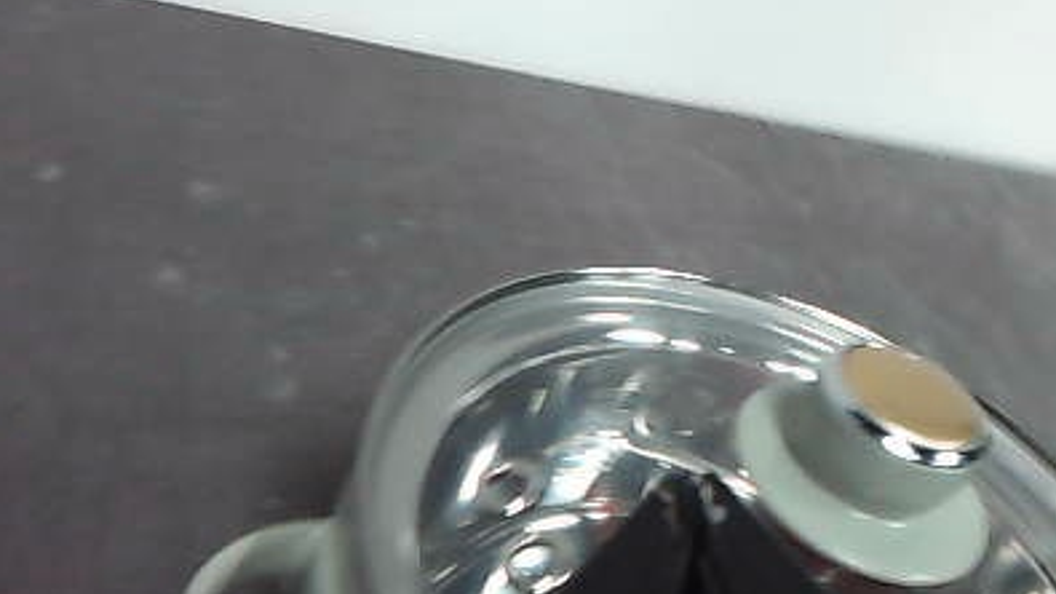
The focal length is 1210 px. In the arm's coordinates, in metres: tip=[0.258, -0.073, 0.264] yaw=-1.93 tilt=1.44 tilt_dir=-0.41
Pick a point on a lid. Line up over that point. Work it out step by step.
Lid: pixel (525, 426)
Where the gripper would land: below the image
Error right in the image ≈ -0.001 m
Error up in the image ≈ 0.181 m
Image right, in the arm's axes = (cos(yaw), sin(yaw)) = (cos(-1.93), sin(-1.93)) = (-0.352, -0.936)
Image up, in the arm's axes = (-sin(yaw), cos(yaw)) = (0.936, -0.352)
Move = error right · image right + error up · image up = -0.001 · (-0.352, -0.936) + 0.181 · (0.936, -0.352) = (0.170, -0.063) m
Target = tip + move = (0.258, -0.073) + (0.170, -0.063) = (0.428, -0.136) m
Length of the move = √(0.170² + (-0.063)²) = 0.181 m
Lined up before moving (within 0.02 m)? 0.181 ≥ 0.02, so no
